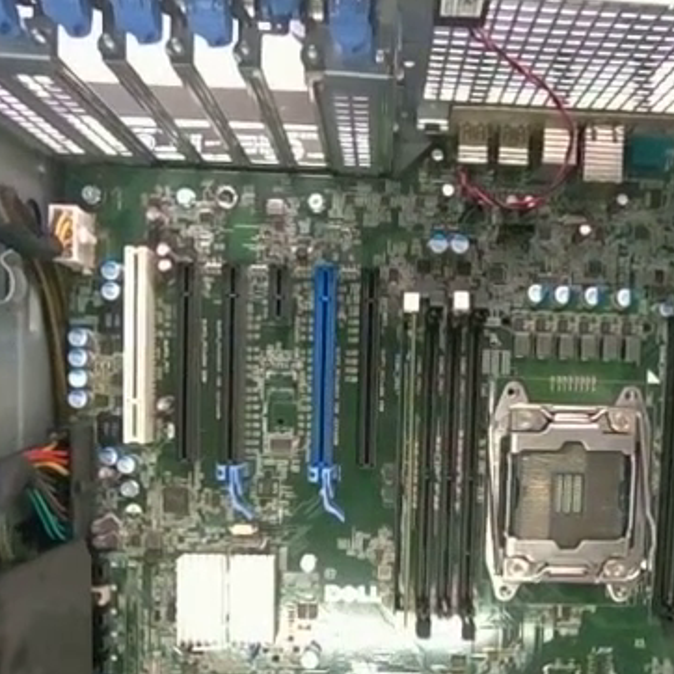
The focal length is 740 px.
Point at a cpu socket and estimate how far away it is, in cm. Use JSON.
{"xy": [570, 473], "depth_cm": 34.5}
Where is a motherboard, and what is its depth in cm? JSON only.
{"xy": [425, 436], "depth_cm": 34.1}
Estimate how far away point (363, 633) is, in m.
0.349
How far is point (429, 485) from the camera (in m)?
0.343
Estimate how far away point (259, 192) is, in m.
0.331
